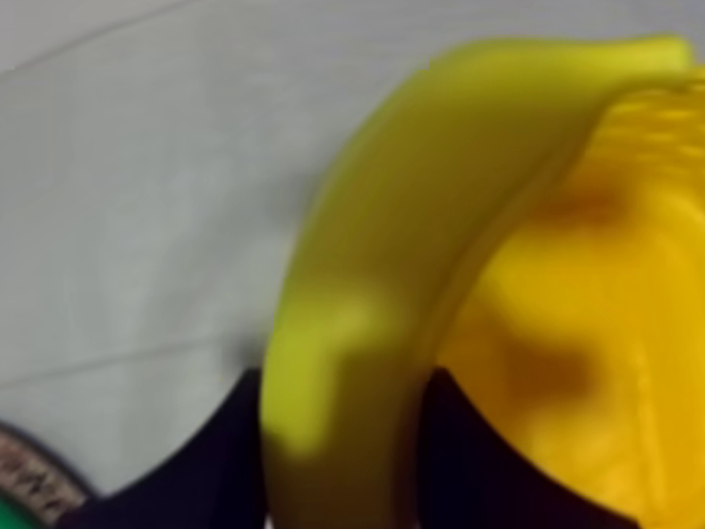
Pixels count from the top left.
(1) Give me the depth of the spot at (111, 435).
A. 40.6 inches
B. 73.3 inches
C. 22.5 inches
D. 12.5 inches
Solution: D
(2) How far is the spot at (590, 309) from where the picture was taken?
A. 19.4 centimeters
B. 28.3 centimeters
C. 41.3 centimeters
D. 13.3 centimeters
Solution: B
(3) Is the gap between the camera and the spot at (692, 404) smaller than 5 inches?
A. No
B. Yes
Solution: A
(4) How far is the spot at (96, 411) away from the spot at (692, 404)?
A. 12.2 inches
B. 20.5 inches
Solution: A
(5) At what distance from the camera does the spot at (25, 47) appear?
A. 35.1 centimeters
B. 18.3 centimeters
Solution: A
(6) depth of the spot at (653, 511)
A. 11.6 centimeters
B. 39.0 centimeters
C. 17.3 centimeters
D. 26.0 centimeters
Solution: D
